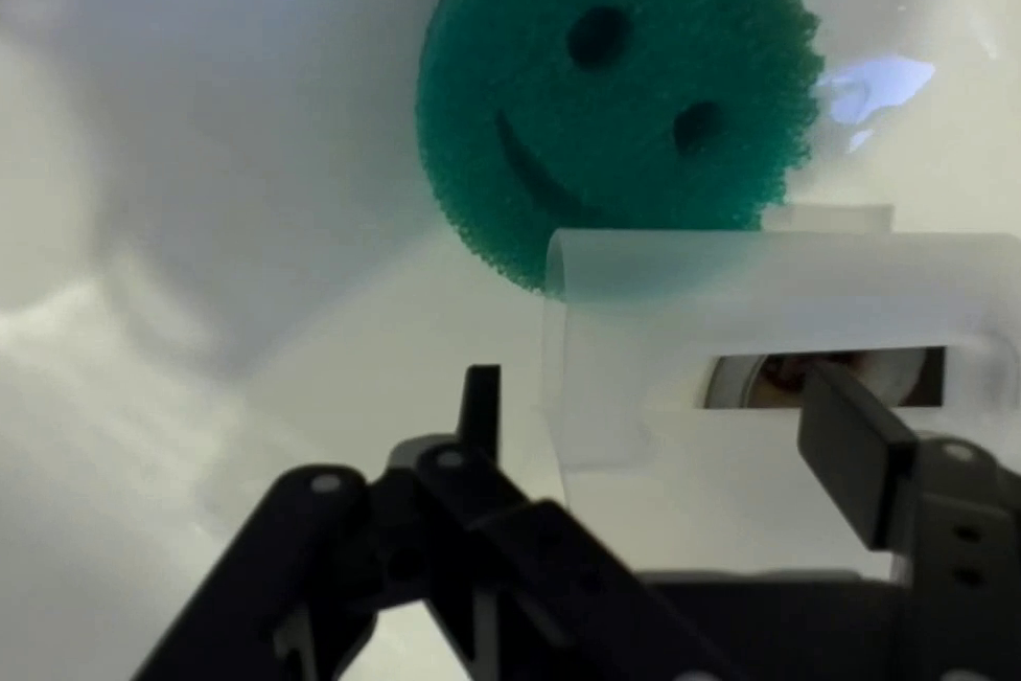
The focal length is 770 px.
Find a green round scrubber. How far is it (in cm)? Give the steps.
Position in the image: (622, 65)
Opposite edges: (417, 108), (816, 108)
Span in the image = 816 - 417 = 399 px
Real span ~ 9.6 cm
Depth = focal length * real span / span in the image = 770 * 9.6 / 399 = 18.5 cm
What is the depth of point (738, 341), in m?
0.181
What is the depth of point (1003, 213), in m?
0.239
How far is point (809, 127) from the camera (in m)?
0.188
